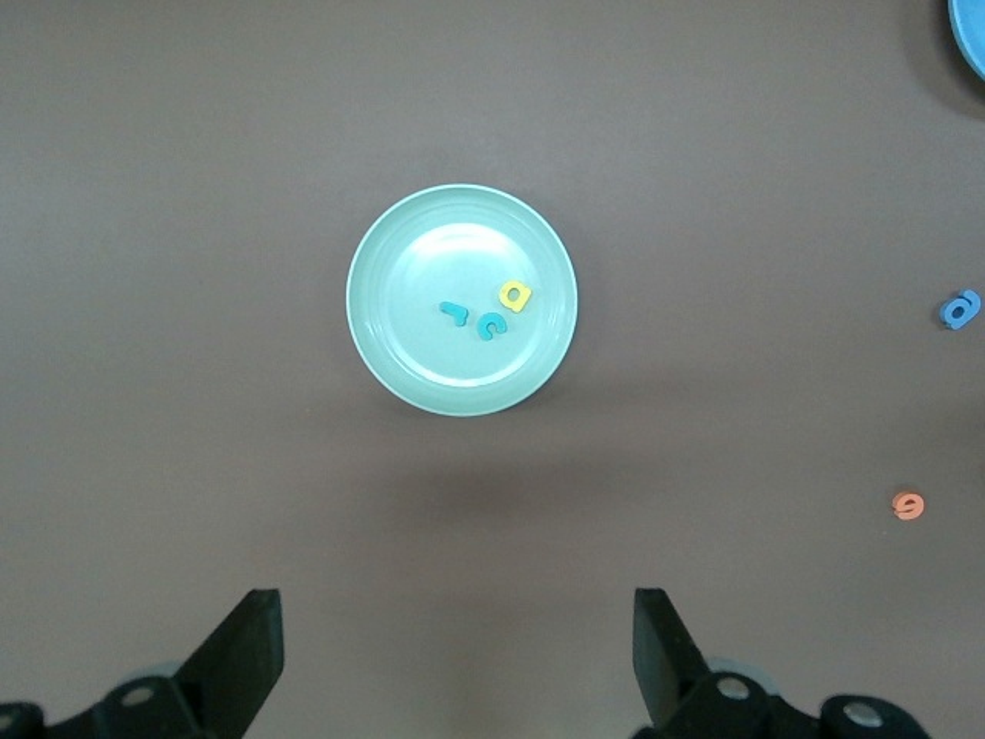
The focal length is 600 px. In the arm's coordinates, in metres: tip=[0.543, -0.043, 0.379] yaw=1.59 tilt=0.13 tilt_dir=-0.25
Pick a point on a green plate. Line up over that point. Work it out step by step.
Green plate: pixel (447, 330)
Spot straight below the gripper: (499, 357)
Error right in the image ≈ -0.047 m
Error up in the image ≈ 0.025 m
Image right, in the arm's axes = (cos(yaw), sin(yaw)) = (cos(1.59), sin(1.59)) = (-0.019, 1.000)
Image up, in the arm's axes = (-sin(yaw), cos(yaw)) = (-1.000, -0.019)
Move = error right * image right + error up * image up = -0.047 * (-0.019, 1.000) + 0.025 * (-1.000, -0.019) = (-0.024, -0.047) m
Goal = tip + move = (0.543, -0.043) + (-0.024, -0.047) = (0.519, -0.090) m
Distance to move = sqrt((-0.024)^2 + (-0.047)^2) = 0.053 m
Lined up to begin with (within 0.02 m)? 0.053 >= 0.02, so no
